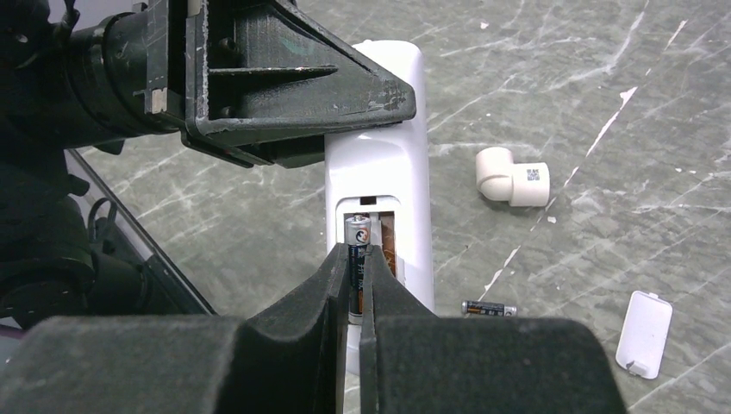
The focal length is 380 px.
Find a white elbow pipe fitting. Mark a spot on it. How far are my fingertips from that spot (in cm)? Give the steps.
Where the fingertips would meet: at (357, 252), depth ~ 14.9 cm
White elbow pipe fitting: at (514, 183), depth ~ 31.2 cm
Ahead = object depth - fingertip depth = 31.2 - 14.9 = 16.3 cm
Right of the fingertips ~ 12.4 cm
Down from the fingertips ~ -3.7 cm
Total distance = sqrt(ahead**2 + right**2 + down**2) = sqrt(16.3**2 + 12.4**2 + (-3.7)**2) = 20.8 cm
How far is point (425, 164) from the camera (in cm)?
15.4
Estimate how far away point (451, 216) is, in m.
0.345
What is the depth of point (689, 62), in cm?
37.5
